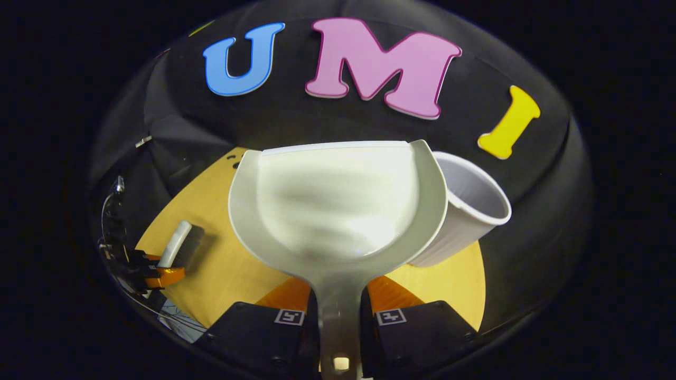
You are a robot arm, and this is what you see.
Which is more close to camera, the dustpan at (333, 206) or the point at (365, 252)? point at (365, 252)
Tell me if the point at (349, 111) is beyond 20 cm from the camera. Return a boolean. True
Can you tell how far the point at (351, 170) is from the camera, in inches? 6.5
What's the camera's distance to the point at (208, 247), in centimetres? 28.5
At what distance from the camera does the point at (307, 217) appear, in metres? 0.154
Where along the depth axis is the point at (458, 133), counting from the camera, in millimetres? 275
